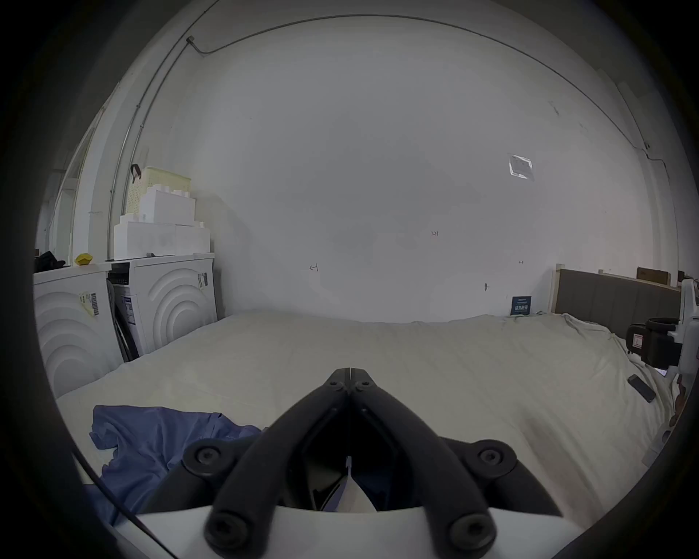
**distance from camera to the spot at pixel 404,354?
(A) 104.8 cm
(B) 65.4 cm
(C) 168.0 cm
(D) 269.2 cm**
(B) 65.4 cm

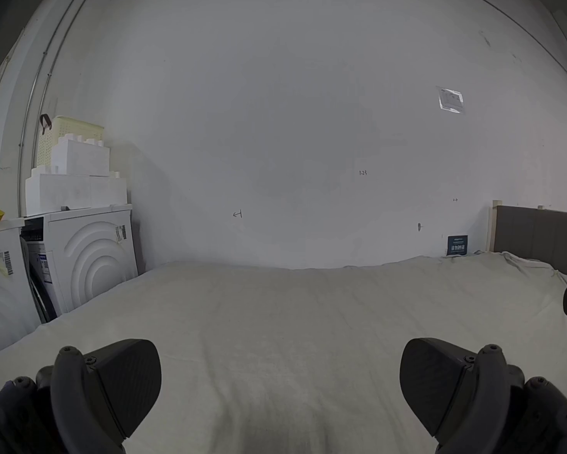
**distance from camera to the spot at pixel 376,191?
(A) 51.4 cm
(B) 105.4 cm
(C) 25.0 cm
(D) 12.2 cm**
(B) 105.4 cm

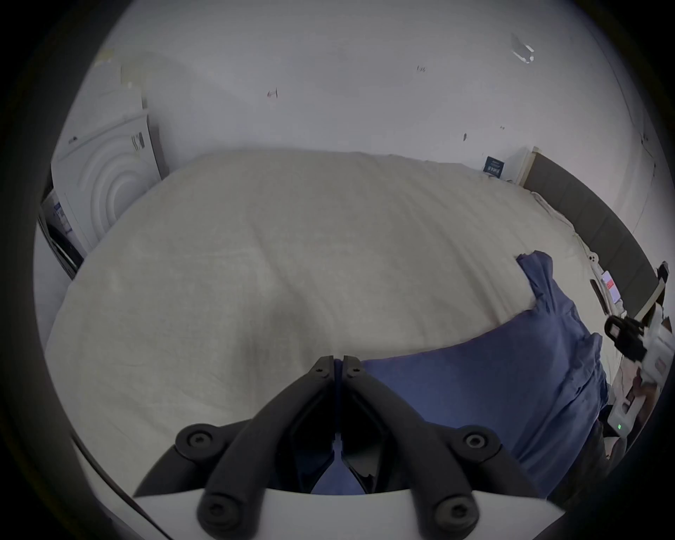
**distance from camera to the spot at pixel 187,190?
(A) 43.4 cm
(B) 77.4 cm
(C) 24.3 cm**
(A) 43.4 cm

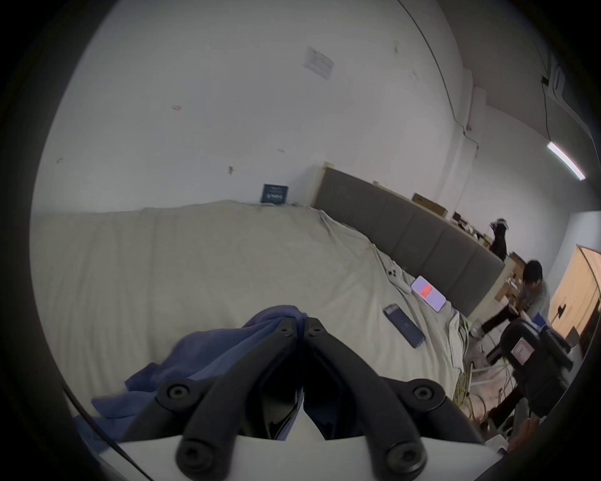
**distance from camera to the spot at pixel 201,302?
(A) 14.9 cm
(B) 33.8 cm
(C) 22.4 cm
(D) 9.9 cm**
(B) 33.8 cm

